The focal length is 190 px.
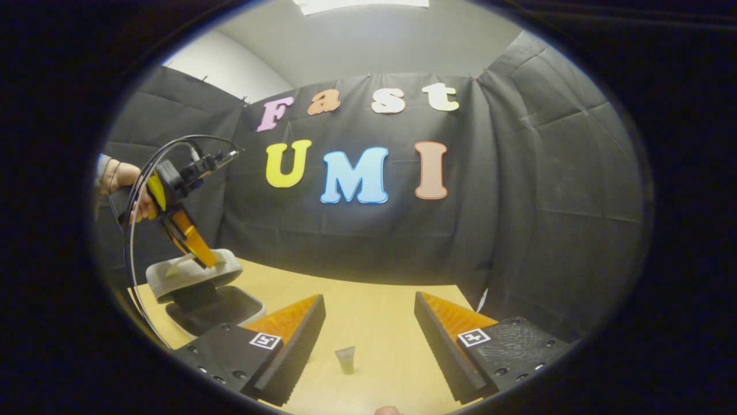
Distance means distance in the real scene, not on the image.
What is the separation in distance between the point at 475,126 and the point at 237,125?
1736 millimetres

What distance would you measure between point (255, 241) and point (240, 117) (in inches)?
47.53

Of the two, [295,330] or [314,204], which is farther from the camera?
[314,204]

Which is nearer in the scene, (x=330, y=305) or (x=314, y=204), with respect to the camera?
(x=330, y=305)

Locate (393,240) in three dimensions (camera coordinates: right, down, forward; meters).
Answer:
(0.103, 0.142, 0.801)

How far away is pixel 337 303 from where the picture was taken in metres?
0.543

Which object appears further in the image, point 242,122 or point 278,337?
point 242,122

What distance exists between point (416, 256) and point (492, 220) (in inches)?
15.88

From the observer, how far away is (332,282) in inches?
27.53

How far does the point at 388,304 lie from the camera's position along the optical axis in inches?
21.43

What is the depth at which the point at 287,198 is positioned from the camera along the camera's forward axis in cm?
92.6

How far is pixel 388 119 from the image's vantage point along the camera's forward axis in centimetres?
85.0

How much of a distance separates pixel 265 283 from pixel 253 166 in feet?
2.779

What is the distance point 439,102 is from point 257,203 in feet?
4.119

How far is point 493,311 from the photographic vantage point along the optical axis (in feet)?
1.966

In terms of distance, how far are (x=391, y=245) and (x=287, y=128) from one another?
101.1 cm

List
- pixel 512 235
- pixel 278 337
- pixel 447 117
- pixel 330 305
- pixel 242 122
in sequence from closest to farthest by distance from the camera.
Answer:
pixel 278 337 → pixel 330 305 → pixel 512 235 → pixel 447 117 → pixel 242 122

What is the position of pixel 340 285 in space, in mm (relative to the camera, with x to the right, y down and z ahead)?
(-118, 332, 676)

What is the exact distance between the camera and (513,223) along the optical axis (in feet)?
2.007

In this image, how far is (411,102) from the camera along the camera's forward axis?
83.3 cm

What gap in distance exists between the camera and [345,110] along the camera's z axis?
90.5 centimetres

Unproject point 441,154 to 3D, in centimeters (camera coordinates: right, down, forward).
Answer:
(33.6, -30.8, 77.8)

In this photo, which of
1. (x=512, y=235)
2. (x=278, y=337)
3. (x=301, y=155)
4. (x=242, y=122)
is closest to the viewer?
(x=278, y=337)
